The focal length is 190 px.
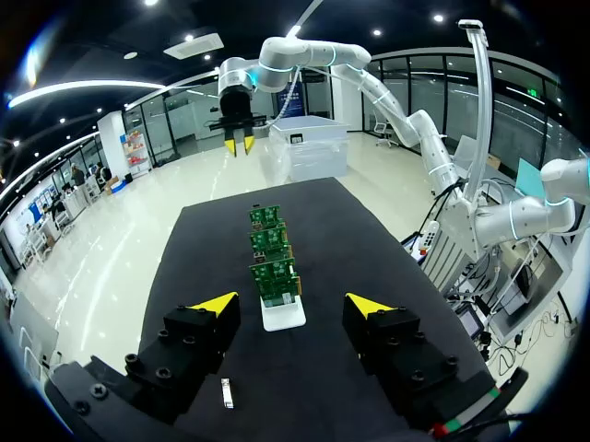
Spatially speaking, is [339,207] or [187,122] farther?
[187,122]

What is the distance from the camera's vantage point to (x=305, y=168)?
8.331ft

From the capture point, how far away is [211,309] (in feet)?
0.262

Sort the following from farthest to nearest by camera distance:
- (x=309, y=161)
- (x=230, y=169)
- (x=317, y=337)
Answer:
(x=230, y=169)
(x=309, y=161)
(x=317, y=337)

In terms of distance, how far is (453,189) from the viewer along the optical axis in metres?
0.541

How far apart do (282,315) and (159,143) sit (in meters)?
6.210

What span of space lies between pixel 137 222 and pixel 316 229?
3.119 metres

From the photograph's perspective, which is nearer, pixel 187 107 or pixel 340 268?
pixel 340 268

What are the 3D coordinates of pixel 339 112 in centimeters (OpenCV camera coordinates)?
(118.4, -309.8, 466.8)

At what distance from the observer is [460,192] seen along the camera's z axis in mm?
518

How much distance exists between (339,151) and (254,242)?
2.527 metres

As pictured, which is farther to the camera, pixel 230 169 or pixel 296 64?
pixel 230 169

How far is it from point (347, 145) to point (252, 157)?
7.369ft

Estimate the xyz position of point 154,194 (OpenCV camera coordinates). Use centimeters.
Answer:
(-283.4, -58.6, 306.9)

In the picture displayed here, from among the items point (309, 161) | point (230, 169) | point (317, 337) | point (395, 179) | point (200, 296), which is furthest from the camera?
point (230, 169)

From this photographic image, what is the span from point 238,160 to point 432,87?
464.9 centimetres

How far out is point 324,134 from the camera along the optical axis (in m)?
2.353

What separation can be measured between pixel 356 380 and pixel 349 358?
0.044 metres

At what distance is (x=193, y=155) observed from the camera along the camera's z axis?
15.692 feet

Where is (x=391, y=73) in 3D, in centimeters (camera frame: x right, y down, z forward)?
(239.6, -384.4, 336.9)

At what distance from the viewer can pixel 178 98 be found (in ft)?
12.775

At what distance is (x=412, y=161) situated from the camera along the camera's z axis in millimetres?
3435

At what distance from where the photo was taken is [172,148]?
4541 millimetres
